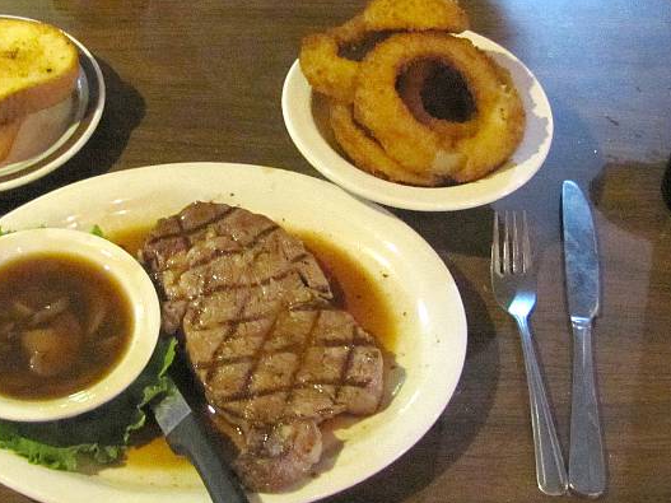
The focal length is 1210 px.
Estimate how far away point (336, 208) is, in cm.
75.8
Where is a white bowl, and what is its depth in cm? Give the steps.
Pixel: (415, 195)
Opposite edges: (298, 147), (550, 141)
Size in pixels = √((550 − 298)² + (147 − 141)²) = 252 px
Real size ≈ 15.4 cm
Depth = focal length × real size ÷ size in pixels = 1210 × 15.4 ÷ 252 = 73.9 cm
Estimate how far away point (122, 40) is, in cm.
91.3
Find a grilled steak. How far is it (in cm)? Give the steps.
Pixel: (261, 335)
Opposite edges: (190, 205), (320, 455)
Size in pixels = √((320 − 190)² + (455 − 205)²) = 282 px
Real size ≈ 15.8 cm
Depth = focal length × real size ÷ size in pixels = 1210 × 15.8 ÷ 282 = 67.8 cm
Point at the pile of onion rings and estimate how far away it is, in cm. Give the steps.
Pixel: (415, 91)
Opposite edges: (329, 29), (504, 159)
Size in pixels = √((504 − 329)² + (159 − 29)²) = 218 px
Real size ≈ 13.5 cm
Depth = focal length × real size ÷ size in pixels = 1210 × 13.5 ÷ 218 = 74.9 cm
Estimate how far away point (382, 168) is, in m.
0.746
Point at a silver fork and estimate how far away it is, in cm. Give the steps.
Pixel: (520, 306)
Opposite edges: (504, 214), (555, 494)
Size in pixels = √((555 − 504)² + (494 − 214)²) = 285 px
Real size ≈ 17.0 cm
Depth = focal length × real size ÷ size in pixels = 1210 × 17.0 ÷ 285 = 72.2 cm
